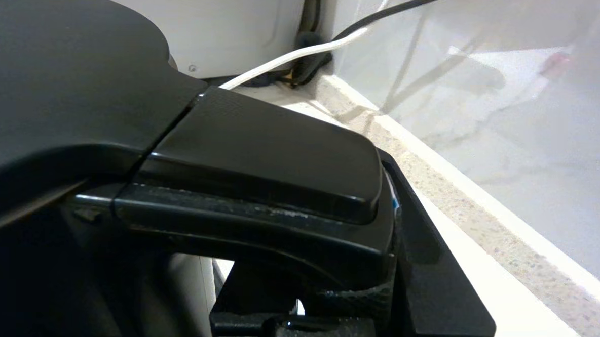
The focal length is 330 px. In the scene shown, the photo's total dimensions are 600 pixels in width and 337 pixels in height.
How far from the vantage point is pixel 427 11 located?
334 mm

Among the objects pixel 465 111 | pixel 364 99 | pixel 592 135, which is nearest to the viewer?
pixel 592 135

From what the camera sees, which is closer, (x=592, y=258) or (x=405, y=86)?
(x=592, y=258)

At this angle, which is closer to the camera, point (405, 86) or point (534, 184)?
point (534, 184)

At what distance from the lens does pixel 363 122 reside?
1.402 feet

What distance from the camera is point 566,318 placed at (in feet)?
0.93

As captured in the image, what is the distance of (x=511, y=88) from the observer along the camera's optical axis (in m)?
0.30

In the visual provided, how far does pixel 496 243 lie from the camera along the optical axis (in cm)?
32.0

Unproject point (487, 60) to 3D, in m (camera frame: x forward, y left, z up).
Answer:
(0.305, -0.178, 0.102)

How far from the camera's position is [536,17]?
0.26m

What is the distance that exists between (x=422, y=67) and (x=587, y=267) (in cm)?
24.7

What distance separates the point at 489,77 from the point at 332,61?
0.707ft

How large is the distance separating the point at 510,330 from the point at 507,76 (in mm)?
225

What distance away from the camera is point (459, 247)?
327 mm

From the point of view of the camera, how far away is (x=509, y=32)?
0.926 feet

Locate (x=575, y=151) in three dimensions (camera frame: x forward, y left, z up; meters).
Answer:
(0.269, -0.235, 0.014)

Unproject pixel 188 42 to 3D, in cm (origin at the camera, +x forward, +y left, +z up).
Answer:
(38.3, 12.9, 14.6)

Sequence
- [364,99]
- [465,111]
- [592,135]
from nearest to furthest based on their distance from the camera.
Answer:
[592,135] → [465,111] → [364,99]

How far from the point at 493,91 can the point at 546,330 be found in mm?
220

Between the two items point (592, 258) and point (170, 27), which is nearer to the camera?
point (592, 258)

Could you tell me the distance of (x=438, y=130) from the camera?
0.37 metres

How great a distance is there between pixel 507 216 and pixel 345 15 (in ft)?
1.00

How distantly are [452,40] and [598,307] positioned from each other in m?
0.27
